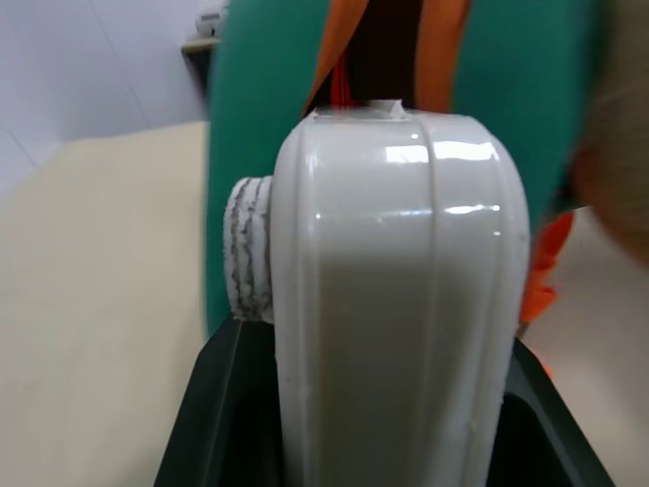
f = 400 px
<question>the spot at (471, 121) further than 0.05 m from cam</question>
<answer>Yes.</answer>
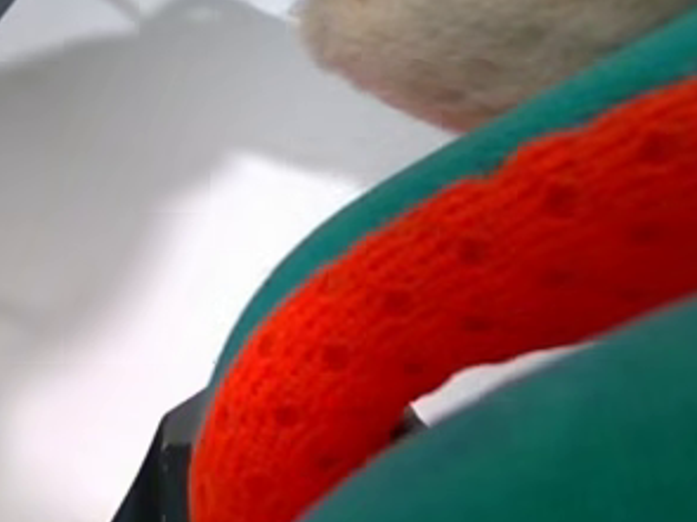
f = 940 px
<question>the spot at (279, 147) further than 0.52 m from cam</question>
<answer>No.</answer>
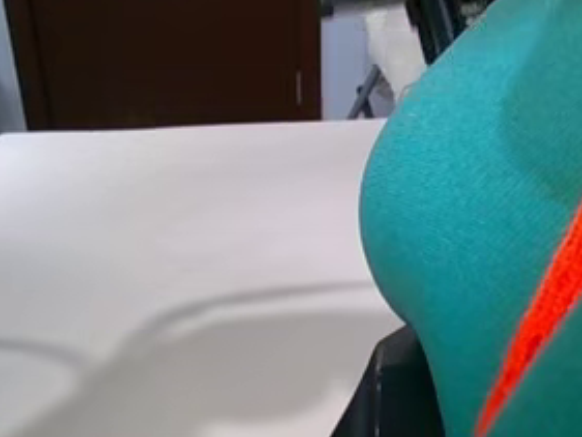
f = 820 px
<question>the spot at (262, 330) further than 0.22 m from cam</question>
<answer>Yes.</answer>
